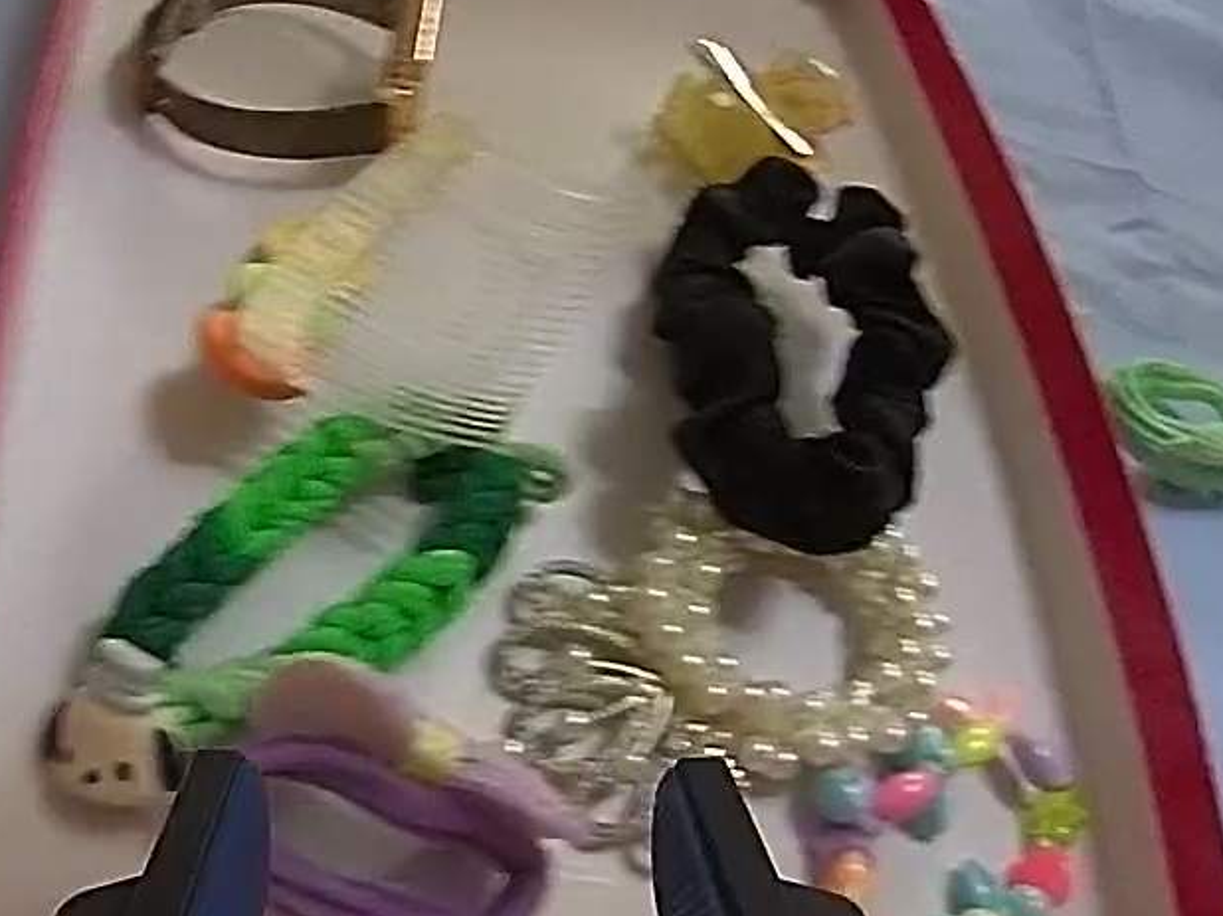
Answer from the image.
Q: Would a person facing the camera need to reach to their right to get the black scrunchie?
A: no
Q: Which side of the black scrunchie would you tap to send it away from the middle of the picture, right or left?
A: left
